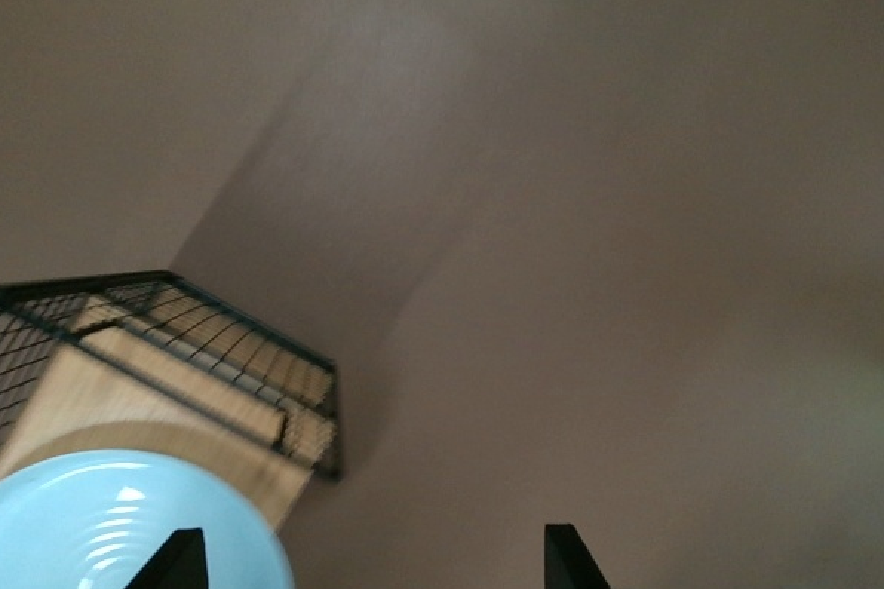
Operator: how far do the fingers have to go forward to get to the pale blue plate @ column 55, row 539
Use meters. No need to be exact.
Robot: 0.13
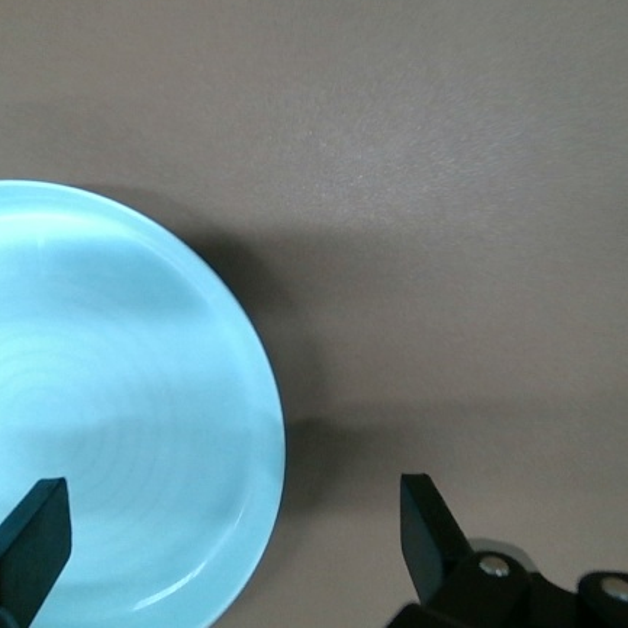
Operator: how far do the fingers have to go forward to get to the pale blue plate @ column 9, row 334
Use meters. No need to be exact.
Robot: 0.05
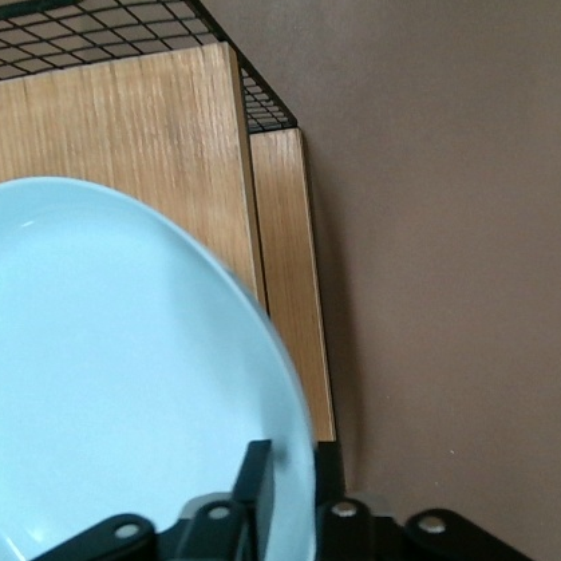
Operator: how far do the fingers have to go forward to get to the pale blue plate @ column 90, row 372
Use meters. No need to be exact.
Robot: 0.03
